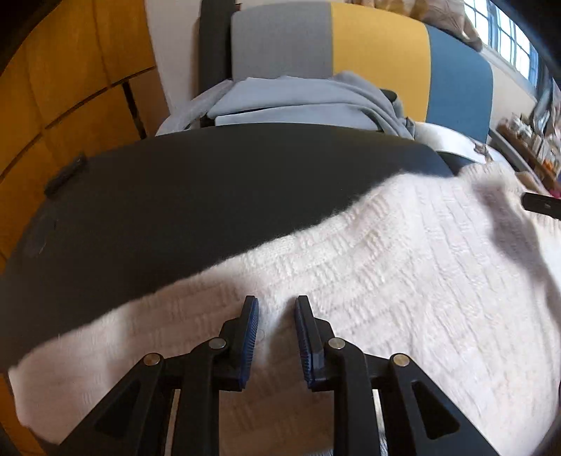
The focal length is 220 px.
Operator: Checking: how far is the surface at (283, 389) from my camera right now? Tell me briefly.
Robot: It's 3.6 inches away.
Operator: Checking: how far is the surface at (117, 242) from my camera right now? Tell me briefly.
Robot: It's 6.3 inches away.
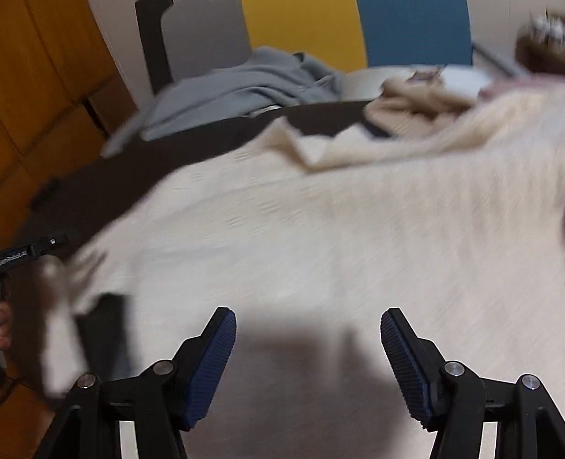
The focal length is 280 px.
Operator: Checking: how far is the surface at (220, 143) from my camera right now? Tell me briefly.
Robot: It's 17.2 inches away.
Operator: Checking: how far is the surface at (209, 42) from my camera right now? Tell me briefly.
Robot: It's 33.0 inches away.
